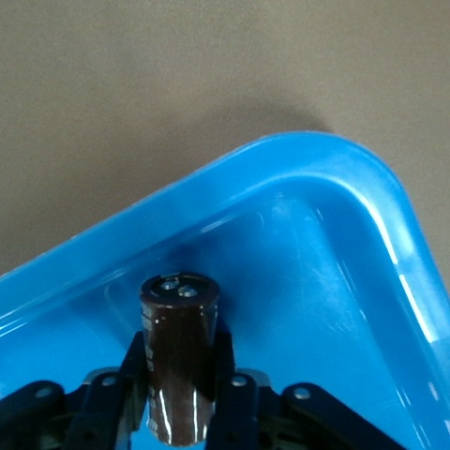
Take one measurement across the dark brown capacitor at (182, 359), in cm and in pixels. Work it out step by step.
Real size ≈ 2.3 cm
Opposite edges: (147, 359), (212, 359)
Size in pixels = 212 - 147 = 65 px
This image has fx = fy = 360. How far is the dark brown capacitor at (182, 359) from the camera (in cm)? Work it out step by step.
Distance = focal length × real size / size in pixels = 360 × 2.3 / 65 = 12.7 cm
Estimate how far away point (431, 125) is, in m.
0.129
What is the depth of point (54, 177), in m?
0.146
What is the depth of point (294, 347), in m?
0.155
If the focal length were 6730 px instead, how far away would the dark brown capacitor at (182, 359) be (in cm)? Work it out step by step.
Distance = focal length × real size / size in pixels = 6730 × 2.3 / 65 = 238.1 cm
